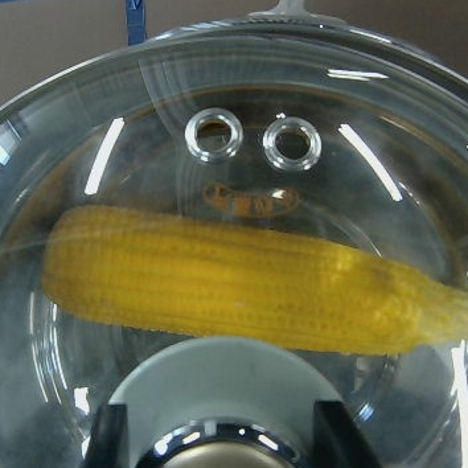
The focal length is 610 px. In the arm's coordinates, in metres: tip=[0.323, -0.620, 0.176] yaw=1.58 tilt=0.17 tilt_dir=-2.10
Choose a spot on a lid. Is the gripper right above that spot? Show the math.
Lid: pixel (113, 189)
Where the gripper would land: (219, 436)
Offset right in the picture ≈ -0.047 m
Offset up in the picture ≈ 0.067 m
Picture right, in the arm's axes = (cos(yaw), sin(yaw)) = (cos(1.58), sin(1.58)) = (-0.009, 1.000)
Picture up, in the arm's axes = (-sin(yaw), cos(yaw)) = (-1.000, -0.009)
Move = offset right × picture right + offset up × picture up = -0.047 × (-0.009, 1.000) + 0.067 × (-1.000, -0.009) = (-0.067, -0.048) m
Goal = tip + move = (0.323, -0.620) + (-0.067, -0.048) = (0.256, -0.668) m
Distance to move = √((-0.067)² + (-0.048)²) = 0.082 m
Lined up (within 0.02 m)? 0.082 ≥ 0.02, so no
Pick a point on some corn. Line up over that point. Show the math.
Corn: pixel (131, 269)
Where the gripper would land: (219, 436)
Offset right in the picture ≈ -0.039 m
Offset up in the picture ≈ 0.036 m
Picture right, in the arm's axes = (cos(yaw), sin(yaw)) = (cos(1.58), sin(1.58)) = (-0.009, 1.000)
Picture up, in the arm's axes = (-sin(yaw), cos(yaw)) = (-1.000, -0.009)
Move = offset right × picture right + offset up × picture up = -0.039 × (-0.009, 1.000) + 0.036 × (-1.000, -0.009) = (-0.036, -0.039) m
Goal = tip + move = (0.323, -0.620) + (-0.036, -0.039) = (0.287, -0.659) m
Distance to move = √((-0.036)² + (-0.039)²) = 0.053 m
Lined up already (within 0.02 m)? 0.053 ≥ 0.02, so no
